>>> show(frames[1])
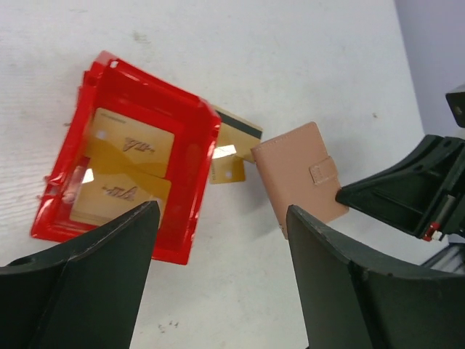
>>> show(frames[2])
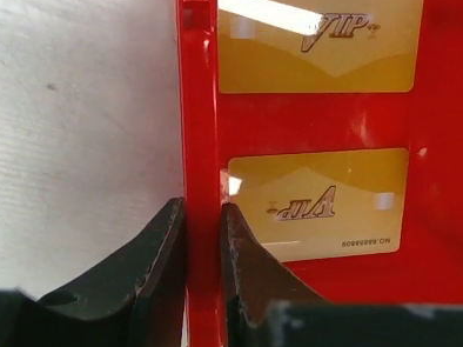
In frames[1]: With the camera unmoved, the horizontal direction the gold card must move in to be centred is right.
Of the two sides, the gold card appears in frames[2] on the right.
